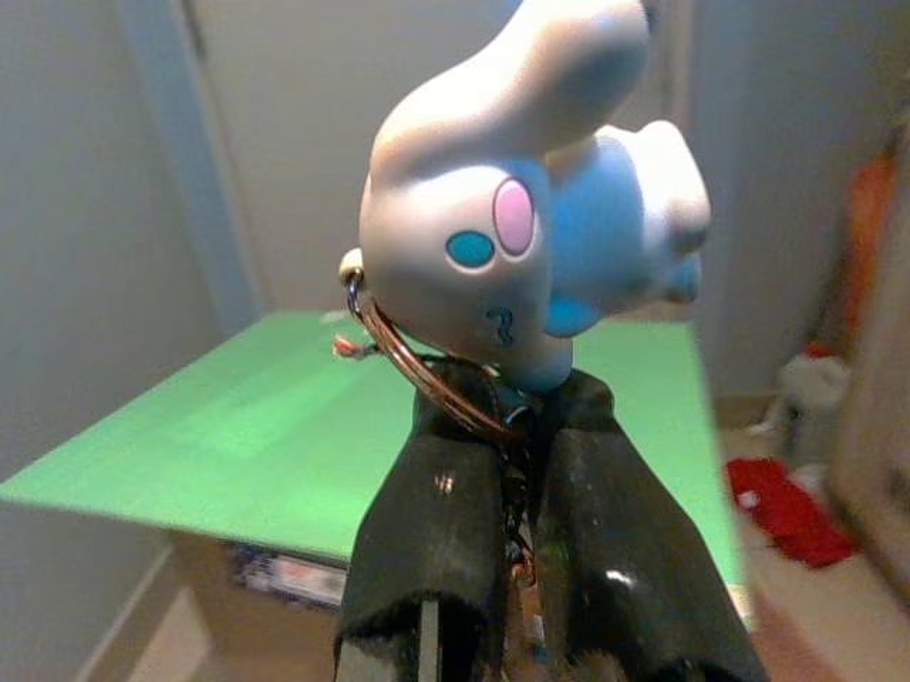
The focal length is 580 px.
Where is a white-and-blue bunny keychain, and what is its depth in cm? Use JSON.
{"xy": [526, 213], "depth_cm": 7.3}
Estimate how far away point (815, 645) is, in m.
0.852
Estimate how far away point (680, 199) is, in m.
0.086
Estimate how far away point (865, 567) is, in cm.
95.2
